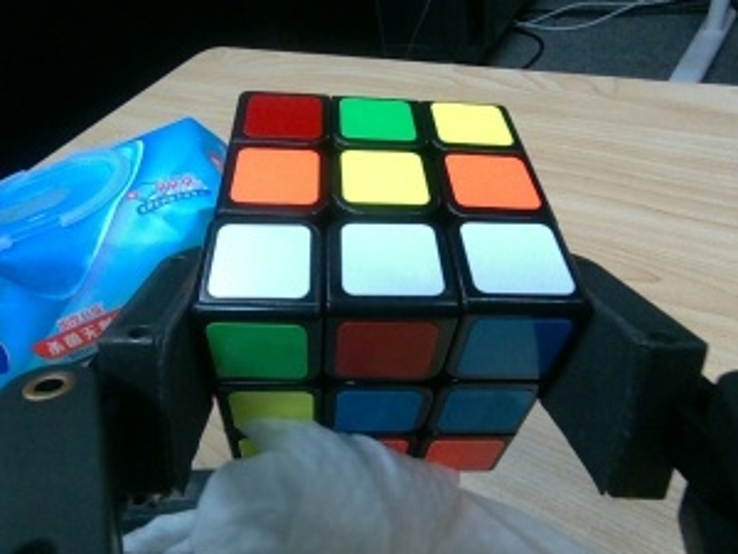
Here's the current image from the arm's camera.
Could you tell me whether the cube at pixel (389,262) would fit into a gap 0.03m wide? Answer: no
What is the distance between the camera and the cube at pixel (389,262)? I need it in metres. A rough figure will do. Answer: 0.08m
